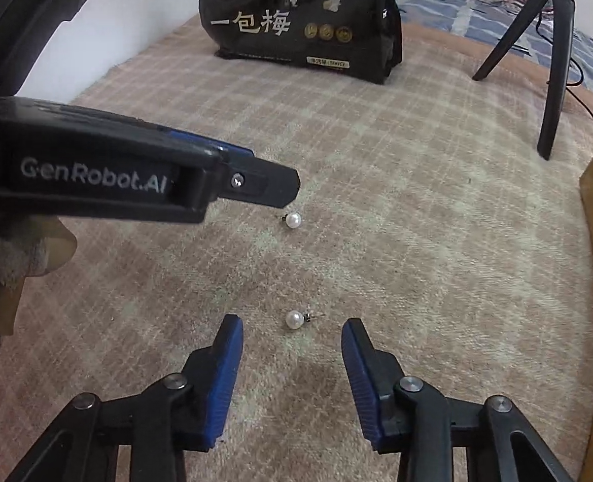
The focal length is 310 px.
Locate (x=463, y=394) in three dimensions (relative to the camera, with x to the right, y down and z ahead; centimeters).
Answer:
(7.7, 7.0, 11.6)

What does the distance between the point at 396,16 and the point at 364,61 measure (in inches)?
2.43

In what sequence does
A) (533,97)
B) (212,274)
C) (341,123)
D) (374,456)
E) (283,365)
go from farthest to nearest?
1. (533,97)
2. (341,123)
3. (212,274)
4. (283,365)
5. (374,456)

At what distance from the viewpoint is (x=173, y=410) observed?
0.223ft

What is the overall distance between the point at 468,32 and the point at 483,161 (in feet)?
1.45

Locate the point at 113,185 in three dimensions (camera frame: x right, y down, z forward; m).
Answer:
(-0.035, -0.011, 0.052)

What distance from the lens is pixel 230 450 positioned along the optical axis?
0.374ft

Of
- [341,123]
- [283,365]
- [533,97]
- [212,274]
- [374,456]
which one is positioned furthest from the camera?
[533,97]

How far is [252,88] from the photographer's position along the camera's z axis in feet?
0.92

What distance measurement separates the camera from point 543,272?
0.468 feet

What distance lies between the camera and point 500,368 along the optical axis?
4.66 inches

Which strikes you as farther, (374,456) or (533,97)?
(533,97)

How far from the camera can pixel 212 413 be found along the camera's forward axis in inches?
2.76

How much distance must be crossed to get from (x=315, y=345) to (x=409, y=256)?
0.07 metres

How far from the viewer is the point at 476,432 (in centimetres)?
6.2

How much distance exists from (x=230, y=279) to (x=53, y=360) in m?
0.13

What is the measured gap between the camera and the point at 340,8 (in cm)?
22.9

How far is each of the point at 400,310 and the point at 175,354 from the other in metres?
0.11

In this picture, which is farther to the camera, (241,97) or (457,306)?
(241,97)

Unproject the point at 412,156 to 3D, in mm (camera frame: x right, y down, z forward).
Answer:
(82, -59, 204)

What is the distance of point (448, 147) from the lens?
8.15 inches

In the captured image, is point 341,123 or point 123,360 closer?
point 123,360

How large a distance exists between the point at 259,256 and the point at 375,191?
0.267 feet
